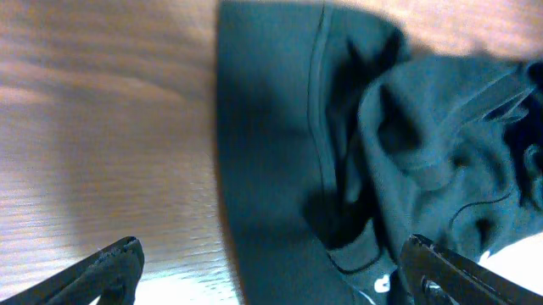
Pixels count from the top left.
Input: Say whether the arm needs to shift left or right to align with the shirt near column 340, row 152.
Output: right
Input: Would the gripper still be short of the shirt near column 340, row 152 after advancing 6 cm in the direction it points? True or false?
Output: True
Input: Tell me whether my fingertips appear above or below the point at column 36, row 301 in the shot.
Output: Above
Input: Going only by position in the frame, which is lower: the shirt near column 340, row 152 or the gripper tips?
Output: The gripper tips
